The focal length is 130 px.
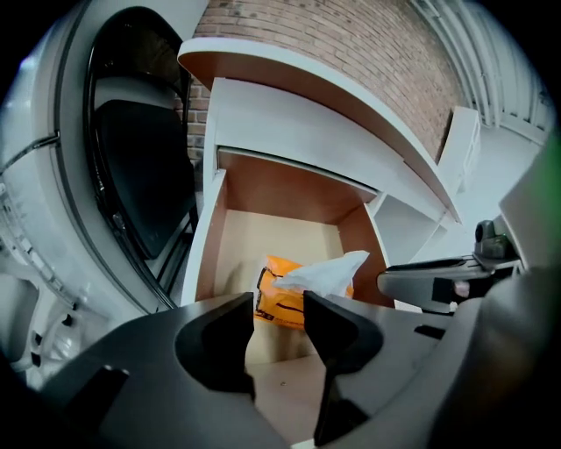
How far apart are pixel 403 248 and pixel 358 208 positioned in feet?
1.248

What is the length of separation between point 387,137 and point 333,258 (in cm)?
24.9

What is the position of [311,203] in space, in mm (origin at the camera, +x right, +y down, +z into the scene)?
(61, -41, 252)

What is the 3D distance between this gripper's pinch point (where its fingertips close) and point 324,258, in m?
0.187

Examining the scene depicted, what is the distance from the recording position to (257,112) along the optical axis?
0.400 feet

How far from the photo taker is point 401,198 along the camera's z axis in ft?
0.809

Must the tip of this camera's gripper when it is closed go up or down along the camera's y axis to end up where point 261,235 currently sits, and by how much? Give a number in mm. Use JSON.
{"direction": "up", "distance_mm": 32}

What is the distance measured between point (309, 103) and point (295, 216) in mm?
207

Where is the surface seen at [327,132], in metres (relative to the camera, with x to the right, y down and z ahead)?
(0.061, -0.118, 0.146)

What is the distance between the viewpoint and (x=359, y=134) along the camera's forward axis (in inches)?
5.90

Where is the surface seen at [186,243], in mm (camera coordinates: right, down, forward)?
(-555, 113, 686)

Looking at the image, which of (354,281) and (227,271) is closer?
(227,271)

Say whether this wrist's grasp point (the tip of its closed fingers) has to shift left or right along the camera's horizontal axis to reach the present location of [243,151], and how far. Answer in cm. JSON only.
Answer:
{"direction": "left", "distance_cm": 5.6}

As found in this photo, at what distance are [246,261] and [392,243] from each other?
0.528 meters

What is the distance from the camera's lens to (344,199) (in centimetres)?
24.3

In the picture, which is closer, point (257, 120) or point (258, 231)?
point (257, 120)

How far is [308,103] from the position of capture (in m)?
0.122

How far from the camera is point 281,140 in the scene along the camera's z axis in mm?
147

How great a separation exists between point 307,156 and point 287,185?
60mm

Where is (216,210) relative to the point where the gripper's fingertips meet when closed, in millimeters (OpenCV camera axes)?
(-88, -70, 46)

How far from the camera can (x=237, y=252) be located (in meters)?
0.223

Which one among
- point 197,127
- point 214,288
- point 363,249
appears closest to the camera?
point 214,288

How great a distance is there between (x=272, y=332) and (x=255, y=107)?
30.9 cm

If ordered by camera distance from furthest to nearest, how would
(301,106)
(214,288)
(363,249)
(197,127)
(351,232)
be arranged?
(197,127)
(351,232)
(363,249)
(214,288)
(301,106)

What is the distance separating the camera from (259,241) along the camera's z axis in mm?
246

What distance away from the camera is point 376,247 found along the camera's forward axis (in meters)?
0.213

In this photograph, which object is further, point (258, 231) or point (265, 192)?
point (258, 231)
